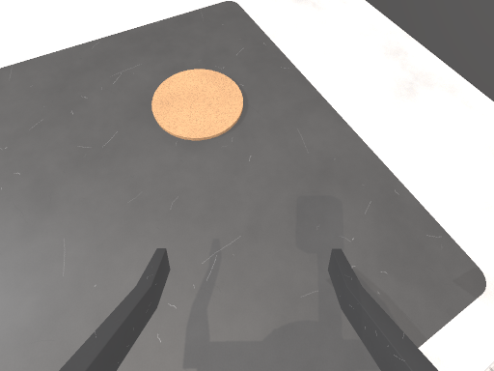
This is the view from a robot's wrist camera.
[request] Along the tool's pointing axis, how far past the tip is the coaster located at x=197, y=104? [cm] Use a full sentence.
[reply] The forward offset of the coaster located at x=197, y=104 from the gripper's fingertips along the gripper's axis is 19.0cm.
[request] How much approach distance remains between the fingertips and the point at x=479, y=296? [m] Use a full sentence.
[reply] Depth-wise, along the approach, the point at x=479, y=296 lies in front of the fingers by 0.044m.
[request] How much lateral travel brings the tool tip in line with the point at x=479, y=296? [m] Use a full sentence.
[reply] Lining my fingers up with the point at x=479, y=296 takes a sideways move of 0.187m right.
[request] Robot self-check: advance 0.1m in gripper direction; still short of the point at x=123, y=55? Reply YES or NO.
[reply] YES.
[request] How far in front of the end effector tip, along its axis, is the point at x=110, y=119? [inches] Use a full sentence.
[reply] Along the tool axis, the point at x=110, y=119 sits beyond the tool tip by 6.9in.
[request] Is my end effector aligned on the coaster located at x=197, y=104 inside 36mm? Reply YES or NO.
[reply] NO.
